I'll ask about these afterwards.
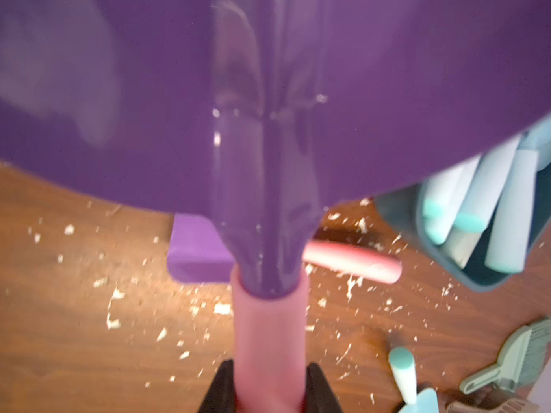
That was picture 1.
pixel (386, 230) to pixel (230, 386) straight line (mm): 246
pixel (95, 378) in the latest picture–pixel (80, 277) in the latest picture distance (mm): 86
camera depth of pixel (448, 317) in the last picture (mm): 374
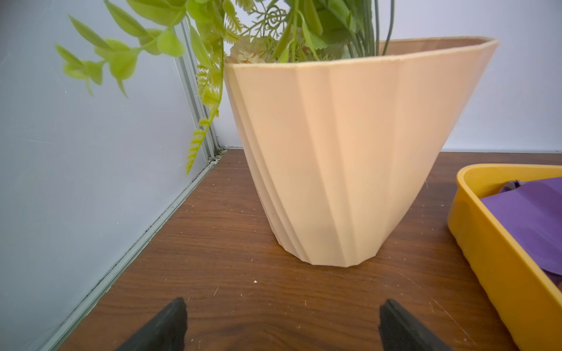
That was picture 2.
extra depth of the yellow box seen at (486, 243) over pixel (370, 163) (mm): 45
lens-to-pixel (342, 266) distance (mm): 208
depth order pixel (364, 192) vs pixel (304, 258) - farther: pixel (304, 258)
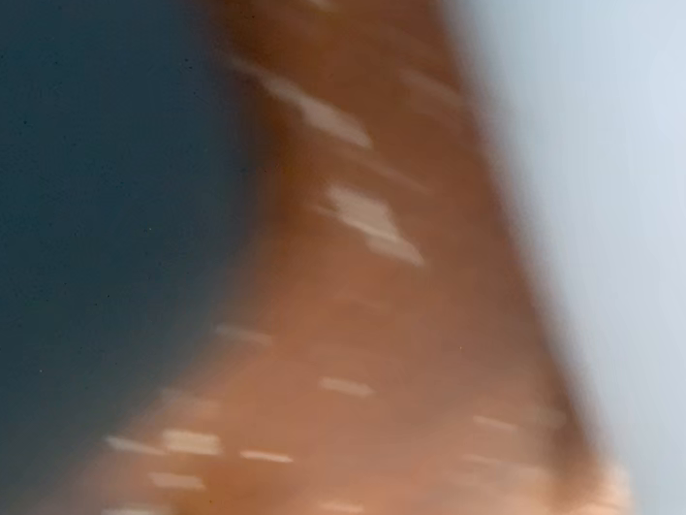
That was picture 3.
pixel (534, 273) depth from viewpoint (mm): 93
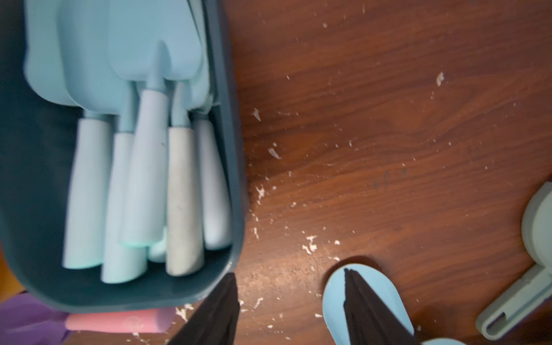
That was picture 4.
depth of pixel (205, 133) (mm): 170
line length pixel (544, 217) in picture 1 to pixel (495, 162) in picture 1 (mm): 82
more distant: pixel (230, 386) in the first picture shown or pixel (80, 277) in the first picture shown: pixel (80, 277) in the first picture shown
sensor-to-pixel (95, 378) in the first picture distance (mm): 211
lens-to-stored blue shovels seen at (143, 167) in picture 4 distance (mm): 141
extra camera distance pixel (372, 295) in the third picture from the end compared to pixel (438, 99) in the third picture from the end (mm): 77
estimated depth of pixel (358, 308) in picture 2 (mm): 180
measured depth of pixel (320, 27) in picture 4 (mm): 189
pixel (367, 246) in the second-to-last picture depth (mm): 104
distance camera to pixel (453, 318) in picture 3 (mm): 102
